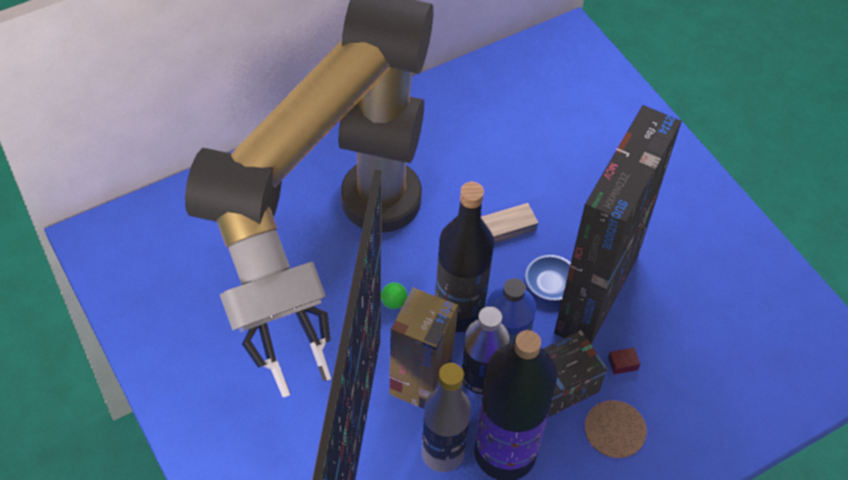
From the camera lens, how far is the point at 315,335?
65.05 inches

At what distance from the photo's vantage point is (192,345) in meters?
1.78

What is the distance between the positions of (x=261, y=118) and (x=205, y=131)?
0.10 m

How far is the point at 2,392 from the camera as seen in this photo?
8.095ft

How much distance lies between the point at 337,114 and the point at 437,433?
1.462 feet

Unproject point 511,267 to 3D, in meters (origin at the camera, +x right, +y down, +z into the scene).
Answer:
(0.135, 0.042, 1.871)

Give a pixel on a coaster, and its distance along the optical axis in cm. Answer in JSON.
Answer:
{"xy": [615, 429], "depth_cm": 171.8}

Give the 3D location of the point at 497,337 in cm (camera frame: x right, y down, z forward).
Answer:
(9.8, 13.0, 162.6)

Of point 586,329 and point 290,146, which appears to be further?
point 586,329

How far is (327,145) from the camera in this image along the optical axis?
1.99m

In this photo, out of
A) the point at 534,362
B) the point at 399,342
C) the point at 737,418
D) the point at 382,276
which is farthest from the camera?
the point at 382,276

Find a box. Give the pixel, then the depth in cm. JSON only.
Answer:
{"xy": [420, 346], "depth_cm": 158.9}

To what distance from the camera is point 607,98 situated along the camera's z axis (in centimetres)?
207.2

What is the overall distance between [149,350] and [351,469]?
0.47 metres

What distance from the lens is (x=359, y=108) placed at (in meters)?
1.73

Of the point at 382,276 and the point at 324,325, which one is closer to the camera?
the point at 324,325

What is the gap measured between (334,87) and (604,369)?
1.765 feet

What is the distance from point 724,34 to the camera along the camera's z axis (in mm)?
3100

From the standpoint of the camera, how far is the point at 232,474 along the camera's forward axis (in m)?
1.67
